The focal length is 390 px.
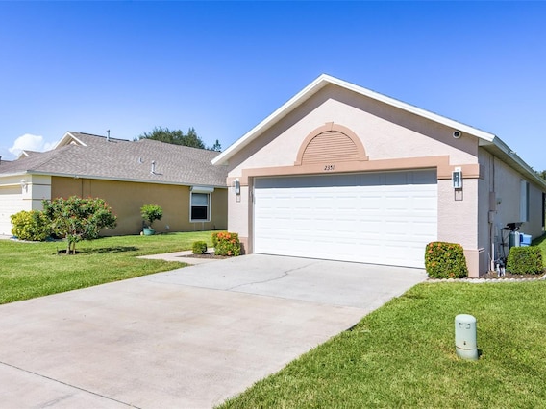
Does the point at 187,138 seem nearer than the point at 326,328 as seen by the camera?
No

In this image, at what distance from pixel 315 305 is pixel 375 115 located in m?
6.17

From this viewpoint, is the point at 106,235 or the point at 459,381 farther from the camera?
the point at 106,235

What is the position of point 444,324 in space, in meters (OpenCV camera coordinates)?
(2.44, 1.71, 5.47)

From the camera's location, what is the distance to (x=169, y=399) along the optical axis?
3612mm

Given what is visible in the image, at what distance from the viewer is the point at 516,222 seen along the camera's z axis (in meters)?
14.8

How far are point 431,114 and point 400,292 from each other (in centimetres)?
465

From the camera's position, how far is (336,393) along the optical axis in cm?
360

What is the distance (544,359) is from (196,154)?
27.2m

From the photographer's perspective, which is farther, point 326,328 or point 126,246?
point 126,246

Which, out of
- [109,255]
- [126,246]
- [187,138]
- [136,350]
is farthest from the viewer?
[187,138]

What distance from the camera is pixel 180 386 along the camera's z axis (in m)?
3.88

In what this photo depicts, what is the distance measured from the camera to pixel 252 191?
44.3 feet

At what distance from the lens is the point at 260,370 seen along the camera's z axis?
4.23 meters

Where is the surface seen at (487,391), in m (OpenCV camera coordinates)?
(2.00, 1.74, 3.57)

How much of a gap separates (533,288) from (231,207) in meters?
9.16

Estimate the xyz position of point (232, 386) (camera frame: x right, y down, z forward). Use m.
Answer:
(-0.40, 1.79, 3.85)

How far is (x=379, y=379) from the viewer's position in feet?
12.6

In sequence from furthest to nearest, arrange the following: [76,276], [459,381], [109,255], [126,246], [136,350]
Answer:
[126,246], [109,255], [76,276], [136,350], [459,381]

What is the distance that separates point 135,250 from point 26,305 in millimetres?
7758

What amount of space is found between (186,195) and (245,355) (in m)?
20.7

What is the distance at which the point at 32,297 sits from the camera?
7.73m

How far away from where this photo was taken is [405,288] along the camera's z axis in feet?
26.5
